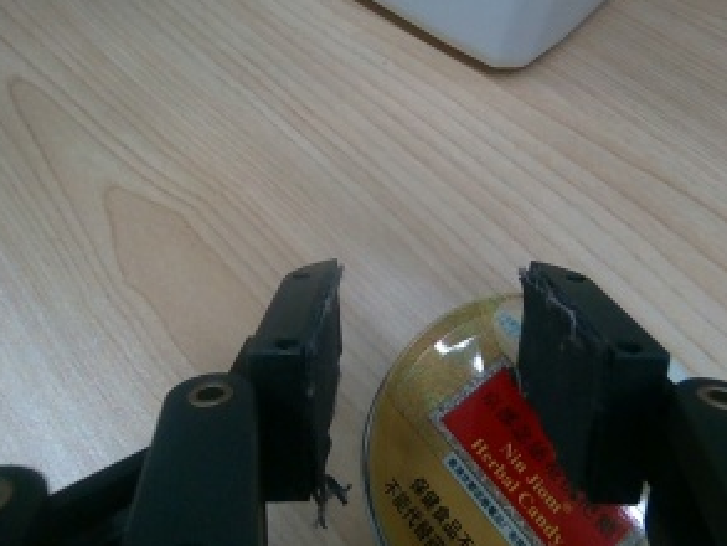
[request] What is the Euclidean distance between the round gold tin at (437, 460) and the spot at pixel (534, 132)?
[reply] 115 mm
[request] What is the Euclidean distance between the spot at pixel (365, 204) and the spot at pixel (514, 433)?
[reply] 80 mm
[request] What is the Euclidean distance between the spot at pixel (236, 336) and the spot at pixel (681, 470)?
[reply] 102 mm
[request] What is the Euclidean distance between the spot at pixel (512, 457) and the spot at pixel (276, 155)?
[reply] 111 mm
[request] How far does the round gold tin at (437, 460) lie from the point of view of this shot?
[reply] 100 mm
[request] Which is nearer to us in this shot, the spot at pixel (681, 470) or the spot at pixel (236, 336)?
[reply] the spot at pixel (681, 470)
